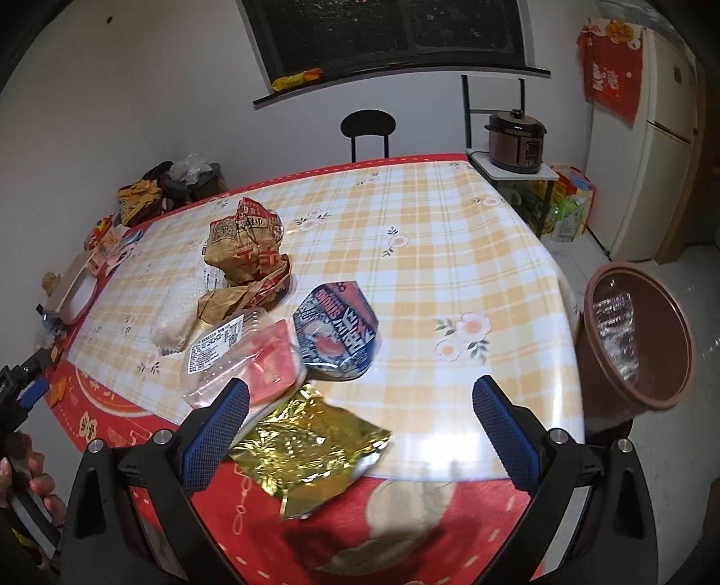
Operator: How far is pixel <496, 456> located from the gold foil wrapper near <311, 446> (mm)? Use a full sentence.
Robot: The real-world distance between pixel <496, 456> and the gold foil wrapper near <311, 446> is approximately 165 mm.
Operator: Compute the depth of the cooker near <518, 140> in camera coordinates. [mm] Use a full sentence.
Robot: From where the picture was taken, the cooker near <518, 140> is about 877 mm away.
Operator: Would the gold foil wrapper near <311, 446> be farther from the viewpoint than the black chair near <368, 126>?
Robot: no
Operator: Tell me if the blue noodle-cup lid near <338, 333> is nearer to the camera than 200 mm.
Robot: no
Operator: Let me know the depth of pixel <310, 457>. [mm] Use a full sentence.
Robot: The camera's distance to pixel <310, 457> comes out to 213 mm.
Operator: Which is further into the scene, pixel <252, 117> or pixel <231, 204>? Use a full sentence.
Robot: Comparing how far pixel <252, 117> and pixel <231, 204> are from the camera, the farther is pixel <252, 117>.
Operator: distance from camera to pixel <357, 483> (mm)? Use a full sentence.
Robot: In camera coordinates, pixel <357, 483> has a depth of 208 mm.
